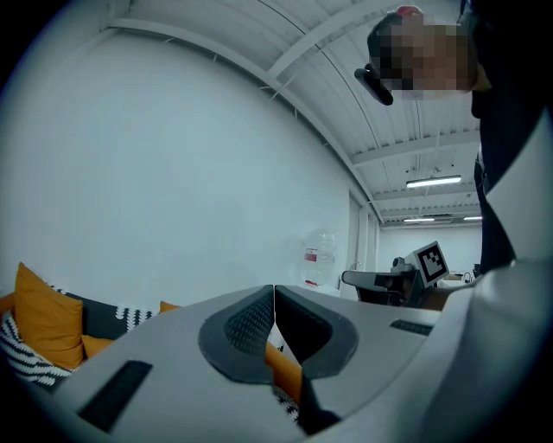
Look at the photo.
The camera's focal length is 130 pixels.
Tell me the distance from the viewpoint to the spot at (x=191, y=183). Roughly is fine.
Answer:
roughly 62 centimeters
Estimate the distance that separates the spot at (x=173, y=126) and the spot at (x=290, y=279). Roughly is fine.
Answer:
roughly 137 centimeters
The spot at (x=353, y=227) and the plain white wall at pixel (x=174, y=174): which of them is farther from the lens?
Answer:
the spot at (x=353, y=227)
